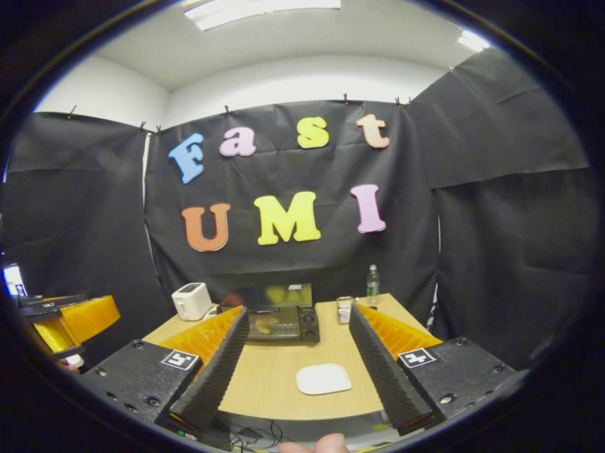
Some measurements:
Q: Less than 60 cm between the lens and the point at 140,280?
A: No
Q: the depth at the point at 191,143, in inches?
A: From the viewpoint of this photo, the point at 191,143 is 42 in away.
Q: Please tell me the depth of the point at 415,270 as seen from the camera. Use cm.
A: Looking through the camera, the point at 415,270 is about 110 cm away.
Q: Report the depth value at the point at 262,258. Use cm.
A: From the viewpoint of this photo, the point at 262,258 is 112 cm away.
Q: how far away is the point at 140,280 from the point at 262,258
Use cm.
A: The distance of the point at 262,258 from the point at 140,280 is about 76 cm.
